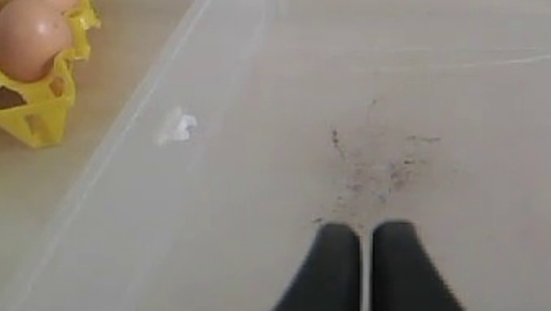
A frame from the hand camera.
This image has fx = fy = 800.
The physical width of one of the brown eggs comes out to five centimetres.
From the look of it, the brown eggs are forty-seven centimetres from the camera.
